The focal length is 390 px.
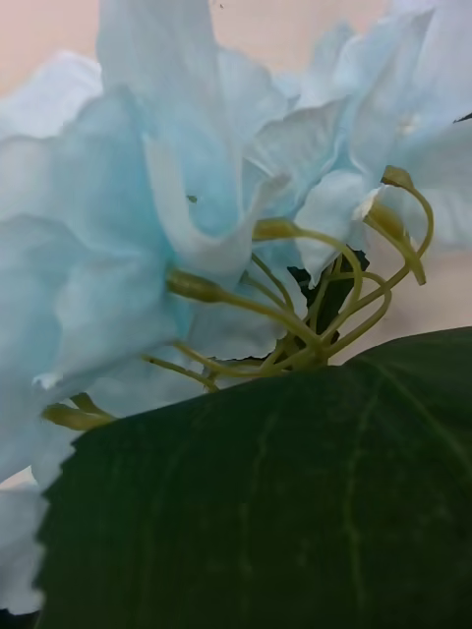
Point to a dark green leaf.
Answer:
(265, 491)

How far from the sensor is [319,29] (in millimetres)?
161

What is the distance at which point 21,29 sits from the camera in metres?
0.146

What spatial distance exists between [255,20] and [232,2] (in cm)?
1.1

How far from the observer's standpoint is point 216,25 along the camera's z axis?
6.13 inches

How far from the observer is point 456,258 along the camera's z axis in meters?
0.166

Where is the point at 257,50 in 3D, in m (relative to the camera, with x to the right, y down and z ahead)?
(0.010, -0.109, 0.158)

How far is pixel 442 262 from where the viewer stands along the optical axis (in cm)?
16.5

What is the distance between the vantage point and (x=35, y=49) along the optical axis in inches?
5.78

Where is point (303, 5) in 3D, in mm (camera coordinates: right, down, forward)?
(29, -130, 160)

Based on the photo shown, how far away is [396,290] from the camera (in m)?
0.163

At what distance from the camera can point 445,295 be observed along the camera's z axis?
0.165 metres
